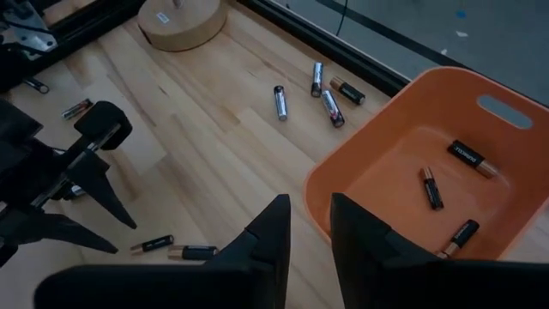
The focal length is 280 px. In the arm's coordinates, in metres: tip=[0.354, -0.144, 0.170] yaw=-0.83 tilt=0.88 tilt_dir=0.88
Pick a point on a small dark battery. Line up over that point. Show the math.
Small dark battery: pixel (431, 189)
Going straight down, the gripper lands at: (317, 266)
Error right in the picture ≈ 0.117 m
Error up in the picture ≈ 0.069 m
Picture right, in the arm's axes = (cos(yaw), sin(yaw)) = (cos(-0.83), sin(-0.83)) = (0.675, -0.738)
Picture up, in the arm's axes = (-sin(yaw), cos(yaw)) = (0.738, 0.675)
Move = error right * picture right + error up * picture up = 0.117 * (0.675, -0.738) + 0.069 * (0.738, 0.675) = (0.130, -0.040) m
Target = tip + move = (0.354, -0.144) + (0.130, -0.040) = (0.484, -0.184) m
Length of the move = sqrt(0.130^2 + (-0.040)^2) = 0.136 m
Lined up before the move (within 0.02 m)? 0.136 >= 0.02, so no
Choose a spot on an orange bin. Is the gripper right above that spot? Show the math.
Orange bin: pixel (437, 112)
Going straight down, the gripper lands at: (317, 266)
Error right in the picture ≈ 0.137 m
Error up in the picture ≈ 0.148 m
Picture right, in the arm's axes = (cos(yaw), sin(yaw)) = (cos(-0.83), sin(-0.83)) = (0.675, -0.738)
Picture up, in the arm's axes = (-sin(yaw), cos(yaw)) = (0.738, 0.675)
Move = error right * picture right + error up * picture up = 0.137 * (0.675, -0.738) + 0.148 * (0.738, 0.675) = (0.202, -0.001) m
Target = tip + move = (0.354, -0.144) + (0.202, -0.001) = (0.556, -0.145) m
Length of the move = sqrt(0.202^2 + (-0.001)^2) = 0.202 m
Lined up (within 0.02 m)? 0.202 >= 0.02, so no
